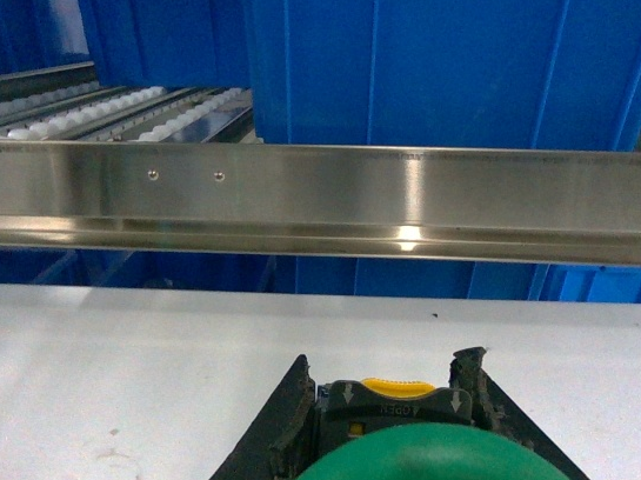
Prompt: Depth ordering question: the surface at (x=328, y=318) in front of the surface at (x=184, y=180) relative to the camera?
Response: No.

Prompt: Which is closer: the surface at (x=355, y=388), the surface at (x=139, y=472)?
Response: surface at (x=355, y=388)

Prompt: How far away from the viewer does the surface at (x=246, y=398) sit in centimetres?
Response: 39.2

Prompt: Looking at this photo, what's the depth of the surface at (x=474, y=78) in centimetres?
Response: 36.7

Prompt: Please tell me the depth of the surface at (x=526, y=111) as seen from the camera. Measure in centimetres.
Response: 37.5

